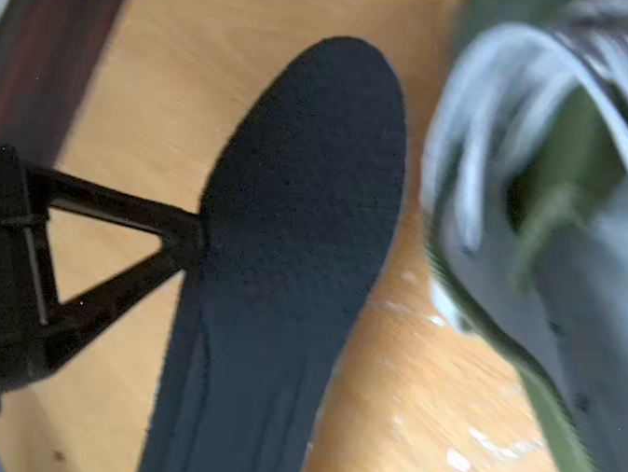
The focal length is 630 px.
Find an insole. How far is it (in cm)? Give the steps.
Pixel: (300, 205)
Opposite edges: (177, 310), (335, 363)
Apparent span = √((335 − 177)² + (363 − 310)²) = 167 px
Physical span ≈ 6.1 cm
Distance = focal length × physical span ÷ apparent span = 630 × 6.1 ÷ 167 = 23.0 cm
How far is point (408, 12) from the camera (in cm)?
31.6
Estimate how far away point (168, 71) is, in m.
0.43
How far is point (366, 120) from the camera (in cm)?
23.3
